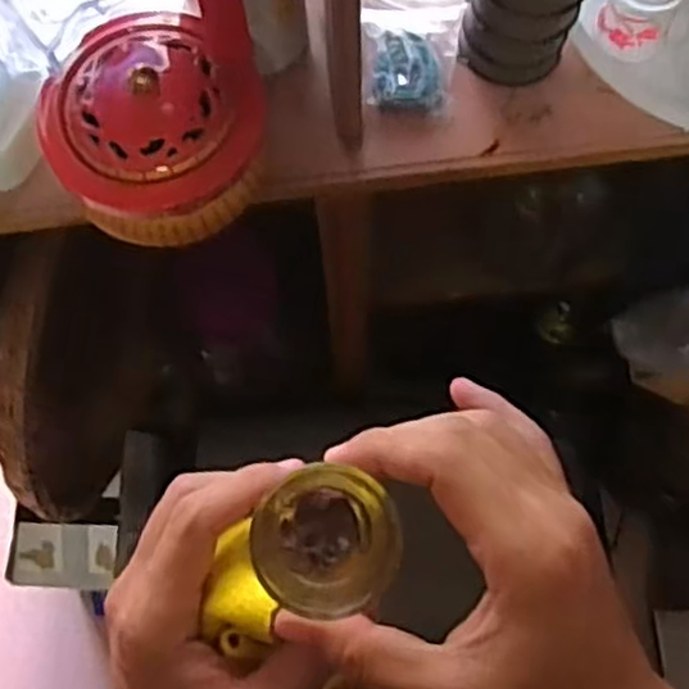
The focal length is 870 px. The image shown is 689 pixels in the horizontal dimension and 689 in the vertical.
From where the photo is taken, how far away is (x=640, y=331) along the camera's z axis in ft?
3.17

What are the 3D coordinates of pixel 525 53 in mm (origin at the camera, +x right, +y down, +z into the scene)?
(123, -199, 585)

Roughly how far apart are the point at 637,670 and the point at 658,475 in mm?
1053

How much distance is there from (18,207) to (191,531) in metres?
0.39

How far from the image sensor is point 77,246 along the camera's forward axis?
39.21 inches

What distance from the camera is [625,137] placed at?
60.5cm

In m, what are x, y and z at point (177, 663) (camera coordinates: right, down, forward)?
(-0.062, 0.118, 0.328)

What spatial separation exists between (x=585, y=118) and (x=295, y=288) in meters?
0.51

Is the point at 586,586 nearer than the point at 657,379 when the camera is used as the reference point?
Yes

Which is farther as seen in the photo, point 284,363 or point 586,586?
point 284,363

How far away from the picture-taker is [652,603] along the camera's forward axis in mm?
1408

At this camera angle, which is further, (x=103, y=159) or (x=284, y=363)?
(x=284, y=363)

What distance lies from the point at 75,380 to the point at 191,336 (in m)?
0.15

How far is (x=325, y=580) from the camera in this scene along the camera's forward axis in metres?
0.33

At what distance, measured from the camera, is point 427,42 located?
0.61 metres

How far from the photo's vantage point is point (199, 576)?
0.33 meters

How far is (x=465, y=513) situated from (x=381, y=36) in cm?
43.2

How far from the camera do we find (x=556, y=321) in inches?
46.71

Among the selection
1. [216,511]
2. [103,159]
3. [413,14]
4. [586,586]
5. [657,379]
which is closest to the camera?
[586,586]

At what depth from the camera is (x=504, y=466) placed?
303mm

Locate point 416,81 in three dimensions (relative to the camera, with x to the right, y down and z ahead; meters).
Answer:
(0.050, -0.184, 0.599)

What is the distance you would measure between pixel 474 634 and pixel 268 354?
820 millimetres

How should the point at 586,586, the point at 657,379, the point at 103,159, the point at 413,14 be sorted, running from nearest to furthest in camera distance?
the point at 586,586, the point at 103,159, the point at 413,14, the point at 657,379
